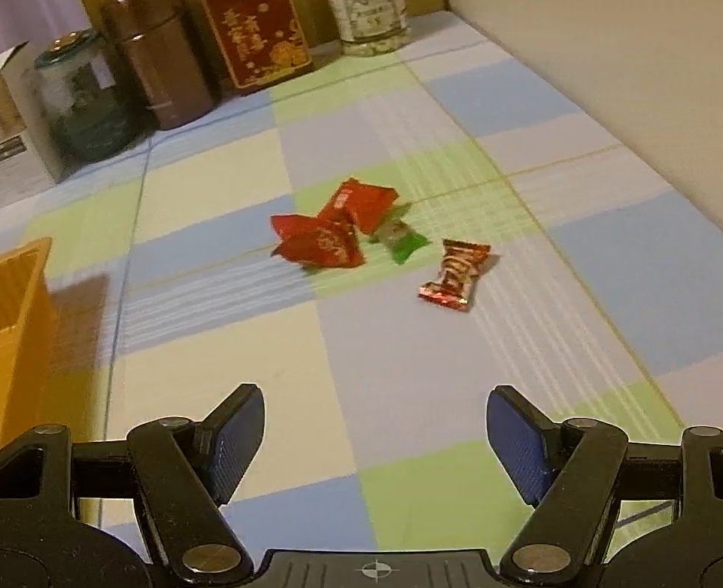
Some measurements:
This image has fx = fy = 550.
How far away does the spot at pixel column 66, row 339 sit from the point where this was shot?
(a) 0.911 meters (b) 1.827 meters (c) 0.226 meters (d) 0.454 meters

d

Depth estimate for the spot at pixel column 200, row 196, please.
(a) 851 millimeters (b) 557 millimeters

b

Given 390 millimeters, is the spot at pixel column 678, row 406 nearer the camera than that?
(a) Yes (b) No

a

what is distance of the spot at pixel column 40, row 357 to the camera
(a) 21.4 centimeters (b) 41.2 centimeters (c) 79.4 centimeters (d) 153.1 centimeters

b

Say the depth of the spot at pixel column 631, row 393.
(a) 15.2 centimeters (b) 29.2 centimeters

b

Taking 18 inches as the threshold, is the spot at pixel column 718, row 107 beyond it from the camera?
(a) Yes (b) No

b

